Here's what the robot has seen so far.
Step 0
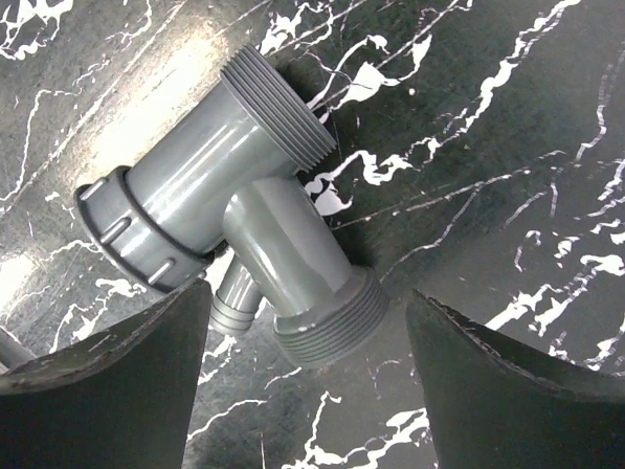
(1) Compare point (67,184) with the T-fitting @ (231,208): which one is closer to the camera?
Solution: T-fitting @ (231,208)
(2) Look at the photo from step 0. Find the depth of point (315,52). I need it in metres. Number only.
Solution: 0.199
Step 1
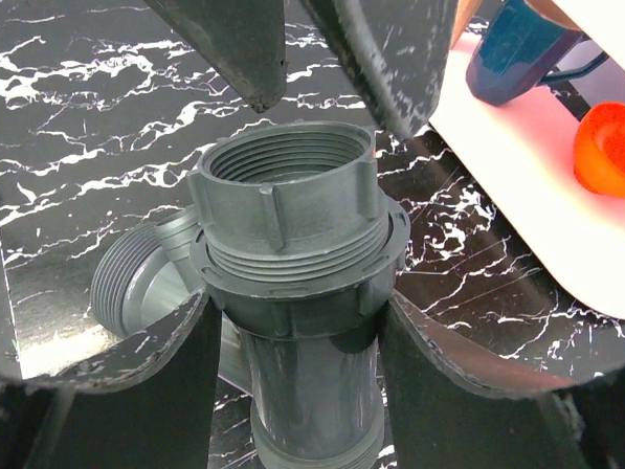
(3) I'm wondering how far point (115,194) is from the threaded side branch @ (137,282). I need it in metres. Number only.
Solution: 0.216
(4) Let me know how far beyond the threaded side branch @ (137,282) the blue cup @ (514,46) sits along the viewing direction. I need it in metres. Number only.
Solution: 0.236
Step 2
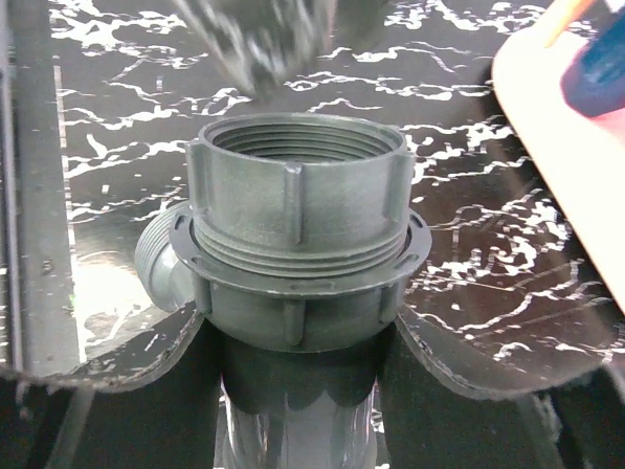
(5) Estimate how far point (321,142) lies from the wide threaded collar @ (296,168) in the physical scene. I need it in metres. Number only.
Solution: 0.046
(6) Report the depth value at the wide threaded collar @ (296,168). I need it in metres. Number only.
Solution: 0.080
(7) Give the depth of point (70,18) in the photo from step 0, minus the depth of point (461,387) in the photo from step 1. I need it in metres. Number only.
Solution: 0.135
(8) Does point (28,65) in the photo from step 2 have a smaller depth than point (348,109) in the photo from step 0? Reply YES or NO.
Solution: NO
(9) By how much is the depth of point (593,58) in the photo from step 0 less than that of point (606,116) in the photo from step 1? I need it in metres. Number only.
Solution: 0.232
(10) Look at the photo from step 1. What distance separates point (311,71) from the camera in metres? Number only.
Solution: 0.473
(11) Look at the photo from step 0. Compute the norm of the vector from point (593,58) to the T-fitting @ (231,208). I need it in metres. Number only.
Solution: 0.181
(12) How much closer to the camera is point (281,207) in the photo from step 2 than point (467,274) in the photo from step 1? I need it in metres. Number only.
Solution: 0.311
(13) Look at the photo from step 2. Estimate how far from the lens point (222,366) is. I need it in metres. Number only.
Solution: 0.120
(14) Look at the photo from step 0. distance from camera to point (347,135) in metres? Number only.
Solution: 0.208
